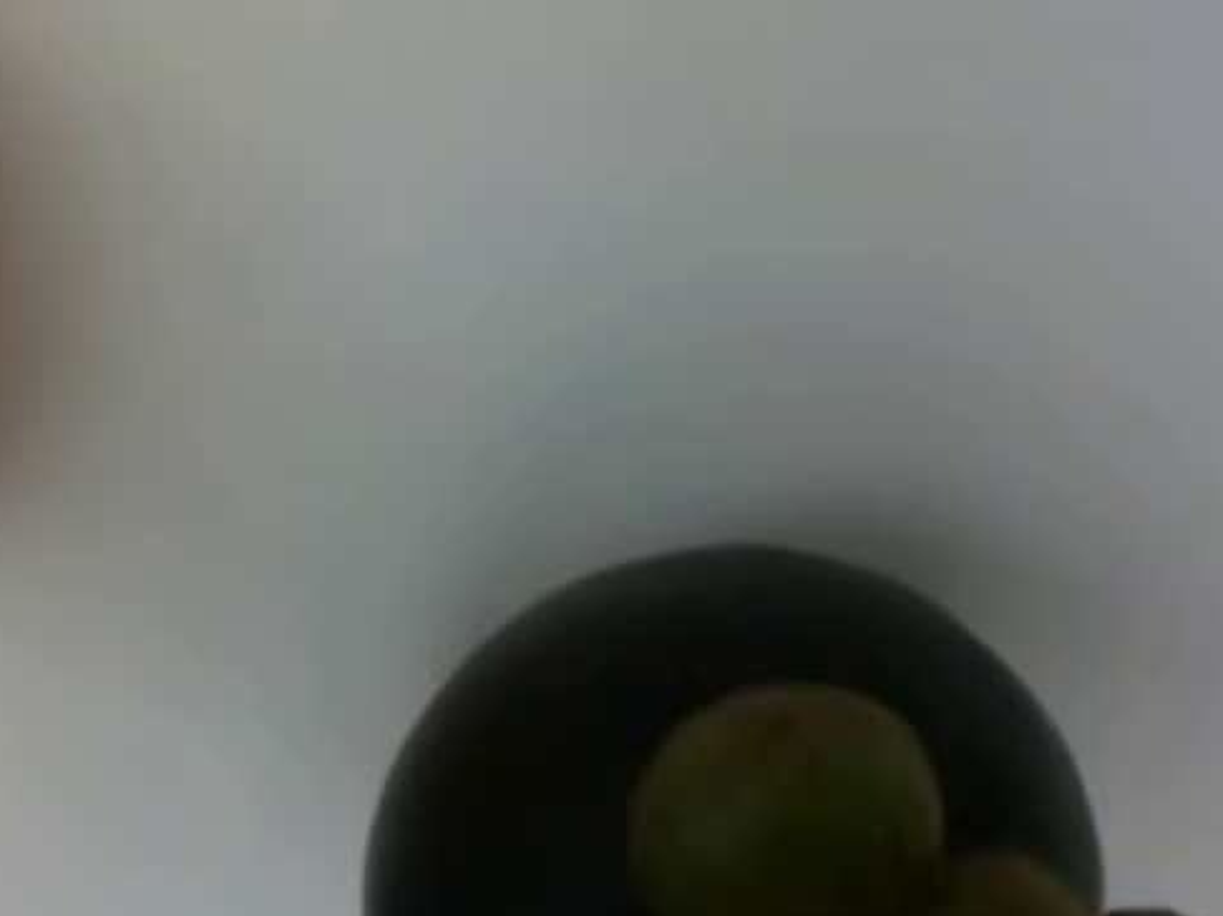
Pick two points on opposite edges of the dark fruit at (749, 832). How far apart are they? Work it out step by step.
True size ≈ 2.5 cm
Edges: (630, 874), (931, 769)
Apparent size = sqrt((931 - 630)^2 + (874 - 769)^2) = 319 px
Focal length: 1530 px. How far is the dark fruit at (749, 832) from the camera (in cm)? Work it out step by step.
Depth = focal length * true size / apparent size = 1530 * 2.5 / 319 = 12.0 cm
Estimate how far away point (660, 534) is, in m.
0.164
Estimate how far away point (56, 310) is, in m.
0.160
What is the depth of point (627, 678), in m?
0.132
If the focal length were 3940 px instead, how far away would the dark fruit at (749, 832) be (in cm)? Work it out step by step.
Depth = focal length * true size / apparent size = 3940 * 2.5 / 319 = 30.9 cm
